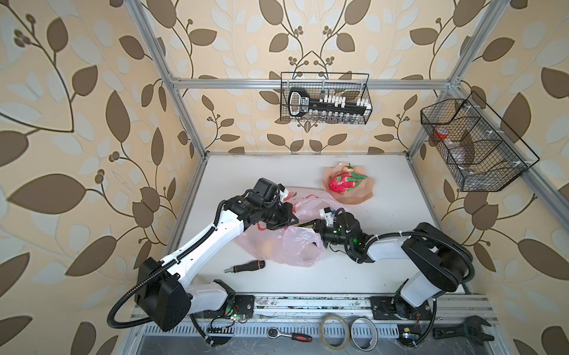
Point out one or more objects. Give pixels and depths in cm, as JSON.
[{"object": "black orange screwdriver", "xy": [258, 264], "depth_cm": 81.9}, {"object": "black adjustable wrench", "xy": [470, 328], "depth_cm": 70.7}, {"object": "black socket set holder", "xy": [301, 103], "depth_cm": 85.6}, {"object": "clear tape roll", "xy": [346, 324], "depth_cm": 68.4}, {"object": "red-capped plastic bottle", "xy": [461, 144], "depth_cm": 84.0}, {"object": "grey tape roll", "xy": [373, 329], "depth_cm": 71.5}]
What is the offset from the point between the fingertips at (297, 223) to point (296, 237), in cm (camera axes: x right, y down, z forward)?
-0.5, 3.6, -5.4
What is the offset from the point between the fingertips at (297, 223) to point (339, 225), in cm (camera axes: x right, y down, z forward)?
13.1, -0.5, -6.4
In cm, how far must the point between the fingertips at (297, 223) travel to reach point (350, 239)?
18.1
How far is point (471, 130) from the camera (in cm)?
79.8
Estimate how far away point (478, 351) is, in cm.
68.0
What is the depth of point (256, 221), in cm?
58.3
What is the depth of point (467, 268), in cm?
44.2
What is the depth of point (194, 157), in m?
1.193
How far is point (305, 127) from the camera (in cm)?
113.1
